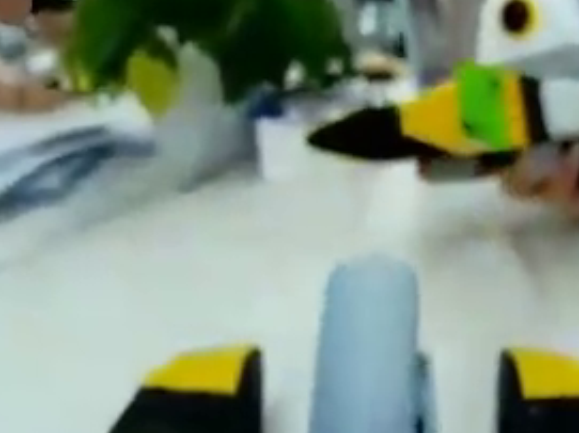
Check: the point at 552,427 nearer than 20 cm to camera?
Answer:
yes
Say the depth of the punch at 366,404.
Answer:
Around 8.1 cm.
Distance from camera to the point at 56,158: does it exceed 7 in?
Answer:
yes
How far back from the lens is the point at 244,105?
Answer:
38.9 cm from the camera.
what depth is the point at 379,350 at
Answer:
That's 8.7 cm.
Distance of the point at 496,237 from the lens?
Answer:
23.2 cm.
